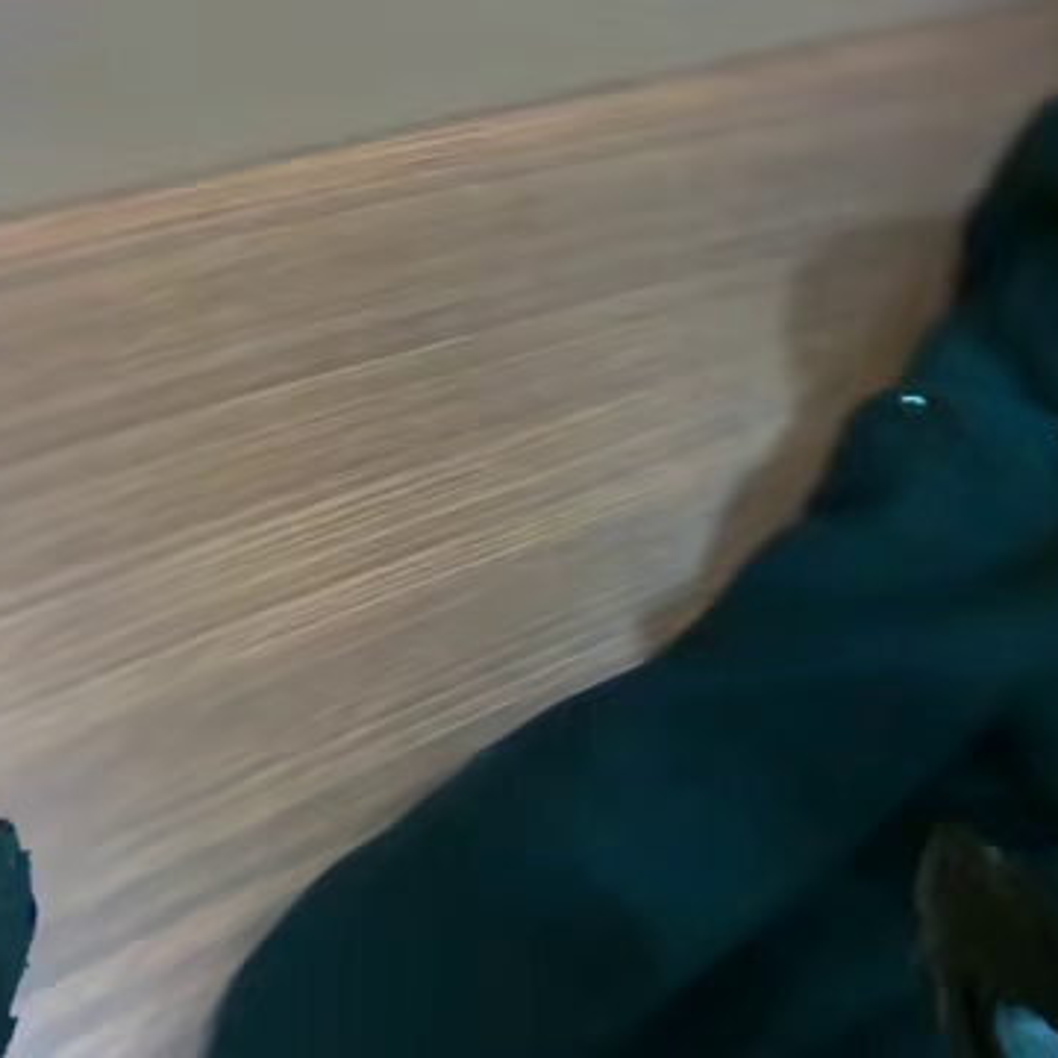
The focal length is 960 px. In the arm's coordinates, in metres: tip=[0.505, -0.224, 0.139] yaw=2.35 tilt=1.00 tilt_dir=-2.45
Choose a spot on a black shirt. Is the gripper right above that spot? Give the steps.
Black shirt: pixel (921, 677)
Spot straight below the gripper: (396, 991)
Error right in the picture ≈ 0.129 m
Error up in the picture ≈ 0.072 m
Picture right, in the arm's axes = (cos(yaw), sin(yaw)) = (cos(2.35), sin(2.35)) = (-0.703, 0.711)
Picture up, in the arm's axes = (-sin(yaw), cos(yaw)) = (-0.711, -0.703)
Move = error right × picture right + error up × picture up = 0.129 × (-0.703, 0.711) + 0.072 × (-0.711, -0.703) = (-0.142, 0.041) m
New position = tip + move = (0.505, -0.224) + (-0.142, 0.041) = (0.363, -0.183) m
Distance to move = √((-0.142)² + 0.041²) = 0.148 m
Lined up (within 0.02 m)? 0.148 ≥ 0.02, so no
